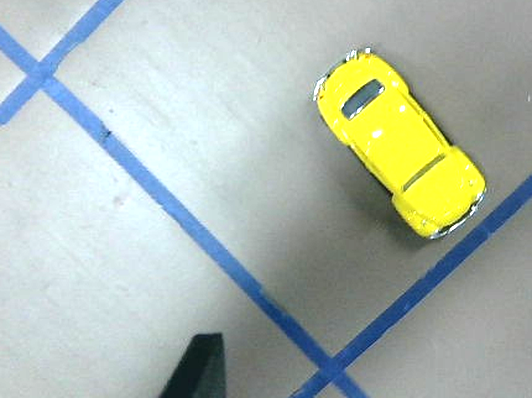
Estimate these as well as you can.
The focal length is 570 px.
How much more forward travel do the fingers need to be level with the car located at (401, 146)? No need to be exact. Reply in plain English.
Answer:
The car located at (401, 146) lies ahead of the gripper tips, along the gripper axis, by 144mm.
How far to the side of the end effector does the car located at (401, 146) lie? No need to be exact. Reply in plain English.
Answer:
Laterally, the car located at (401, 146) lies away from the gripper tips by 13mm right.
